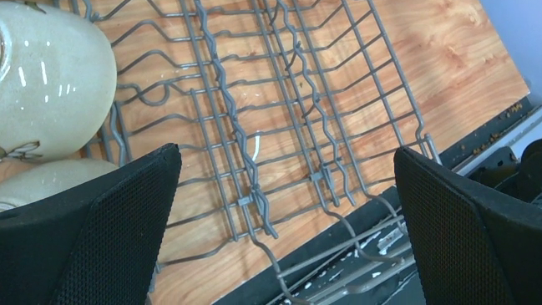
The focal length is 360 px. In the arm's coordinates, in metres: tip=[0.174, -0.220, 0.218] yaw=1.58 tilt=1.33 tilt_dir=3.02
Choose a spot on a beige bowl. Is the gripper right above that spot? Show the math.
Beige bowl: at (21, 63)
Going straight down, the gripper lands at: (180, 214)
Offset right in the image ≈ -0.124 m
Offset up in the image ≈ 0.065 m
Image right, in the arm's axes = (cos(yaw), sin(yaw)) = (cos(1.58), sin(1.58)) = (-0.009, 1.000)
Image up, in the arm's axes = (-sin(yaw), cos(yaw)) = (-1.000, -0.009)
Move = offset right × image right + offset up × image up = -0.124 × (-0.009, 1.000) + 0.065 × (-1.000, -0.009) = (-0.064, -0.125) m
New position = tip + move = (0.174, -0.220) + (-0.064, -0.125) = (0.110, -0.345) m
Distance to move = √((-0.064)² + (-0.125)²) = 0.140 m
Lined up (within 0.02 m)? 0.140 ≥ 0.02, so no
